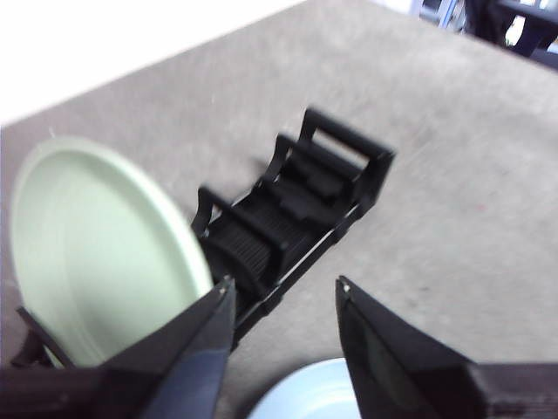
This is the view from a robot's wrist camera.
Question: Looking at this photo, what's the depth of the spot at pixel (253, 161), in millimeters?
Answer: About 509 millimeters.

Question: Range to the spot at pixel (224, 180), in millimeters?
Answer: Its depth is about 482 millimeters.

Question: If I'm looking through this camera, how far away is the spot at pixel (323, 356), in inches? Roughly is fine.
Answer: Estimated at 14 inches.

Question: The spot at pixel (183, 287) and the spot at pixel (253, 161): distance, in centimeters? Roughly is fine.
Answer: About 31 centimeters apart.

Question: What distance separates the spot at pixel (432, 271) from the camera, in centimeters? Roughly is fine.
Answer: About 42 centimeters.

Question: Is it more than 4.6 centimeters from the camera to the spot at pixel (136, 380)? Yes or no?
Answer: Yes

